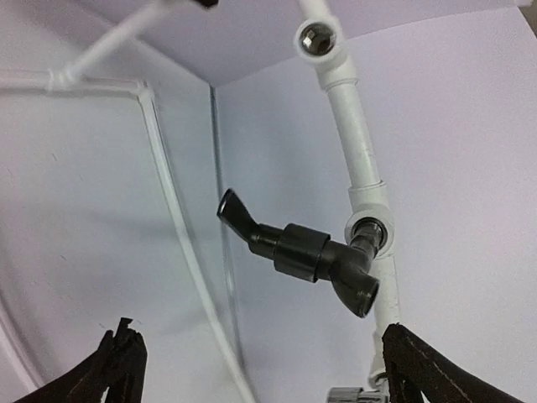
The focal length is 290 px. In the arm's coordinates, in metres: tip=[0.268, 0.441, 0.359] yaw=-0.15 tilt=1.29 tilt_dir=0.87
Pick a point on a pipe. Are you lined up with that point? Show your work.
Pipe: at (137, 23)
Where the gripper would land if it went straight down: (11, 312)
Error right in the picture ≈ -0.043 m (as if seen from straight overhead; perspective puts the point's pixel right of the landing spot)
Error up in the picture ≈ 0.318 m
Picture right, in the arm's axes = (cos(yaw), sin(yaw)) = (cos(-0.15), sin(-0.15)) = (0.989, -0.149)
Picture up, in the arm's axes = (-sin(yaw), cos(yaw)) = (0.149, 0.989)
Move = error right × picture right + error up × picture up = -0.043 × (0.989, -0.149) + 0.318 × (0.149, 0.989) = (0.005, 0.321) m
Target = tip + move = (0.268, 0.441) + (0.005, 0.321) = (0.273, 0.762) m
Distance to move = √(0.005² + 0.321²) = 0.321 m
Lined up (within 0.02 m)? 0.321 ≥ 0.02, so no
